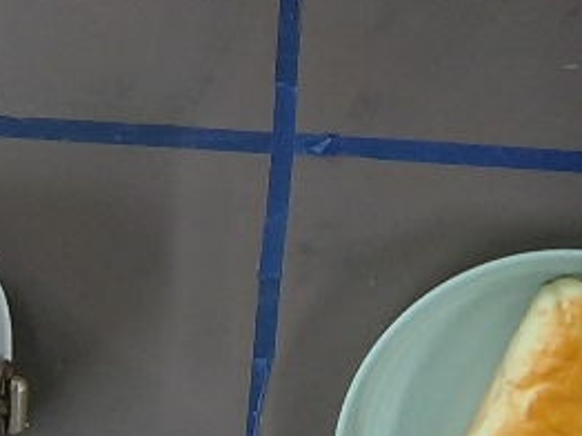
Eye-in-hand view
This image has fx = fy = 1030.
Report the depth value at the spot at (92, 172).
The camera is separated from the spot at (92, 172) by 46.1 cm.
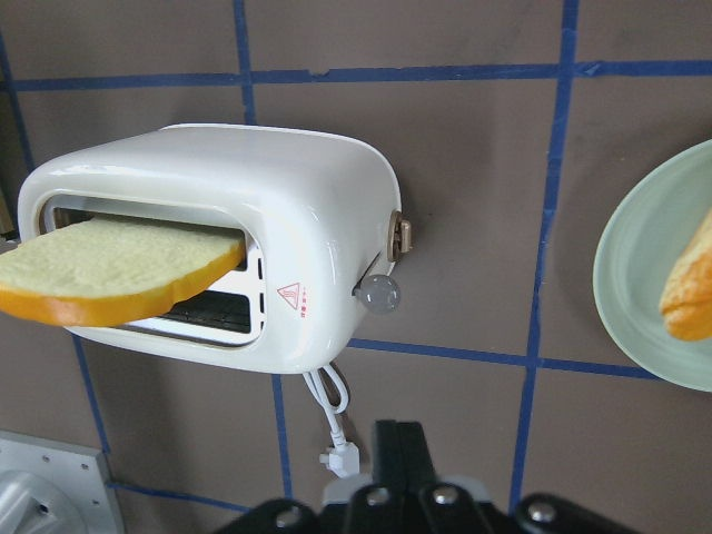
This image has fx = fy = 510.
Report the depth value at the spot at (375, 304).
The camera is separated from the spot at (375, 304) by 29.9 cm.
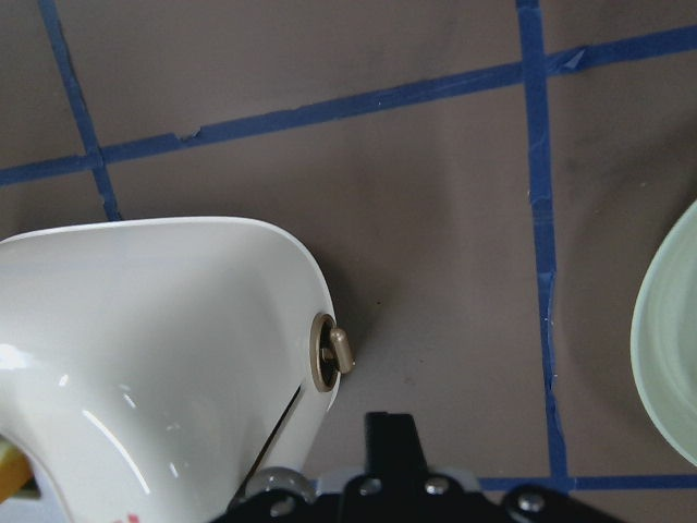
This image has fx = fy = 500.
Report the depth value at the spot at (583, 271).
The camera is separated from the spot at (583, 271) by 26.0 cm.
